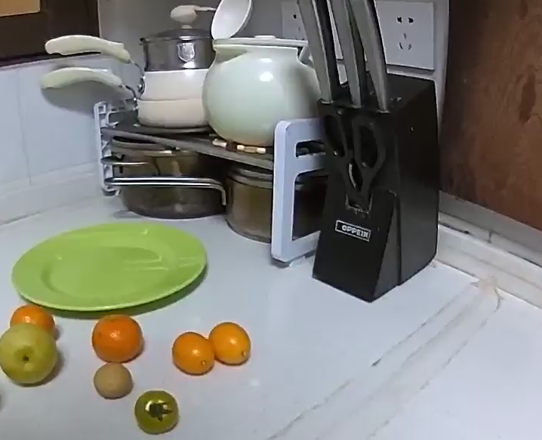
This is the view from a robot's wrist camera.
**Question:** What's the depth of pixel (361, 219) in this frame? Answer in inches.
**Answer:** About 18.8 inches.

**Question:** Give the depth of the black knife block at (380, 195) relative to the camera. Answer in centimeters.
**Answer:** Maybe 45.9 centimeters.

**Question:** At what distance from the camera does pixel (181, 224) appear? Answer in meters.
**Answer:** The depth is 0.659 meters.

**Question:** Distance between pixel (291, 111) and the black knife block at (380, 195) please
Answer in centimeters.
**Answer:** It's about 13.5 centimeters.

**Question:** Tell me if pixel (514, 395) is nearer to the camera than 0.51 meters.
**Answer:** Yes.

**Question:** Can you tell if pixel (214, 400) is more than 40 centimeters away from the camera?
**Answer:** No.

